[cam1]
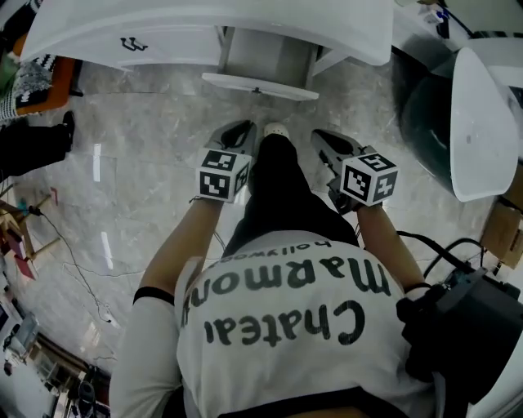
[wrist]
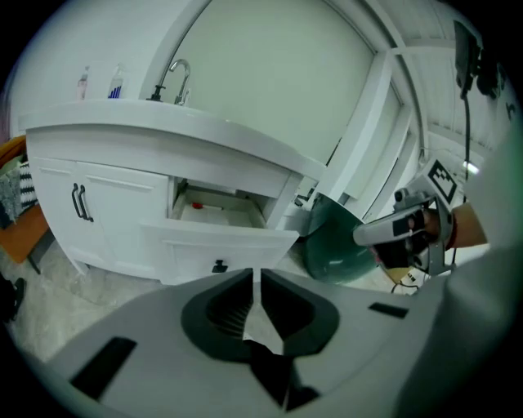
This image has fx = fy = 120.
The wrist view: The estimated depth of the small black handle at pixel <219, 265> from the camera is two hundred forty-one millimetres.
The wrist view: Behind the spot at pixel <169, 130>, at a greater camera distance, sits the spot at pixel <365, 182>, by one thousand two hundred ninety-three millimetres.
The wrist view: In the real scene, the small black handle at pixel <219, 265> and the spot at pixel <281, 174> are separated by two hundred sixty millimetres, point to point.
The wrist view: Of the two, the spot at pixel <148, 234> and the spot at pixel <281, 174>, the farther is the spot at pixel <281, 174>.
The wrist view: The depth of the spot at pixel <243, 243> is two hundred thirty-three millimetres.
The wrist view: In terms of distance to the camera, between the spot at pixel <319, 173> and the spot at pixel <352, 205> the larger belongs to the spot at pixel <352, 205>.
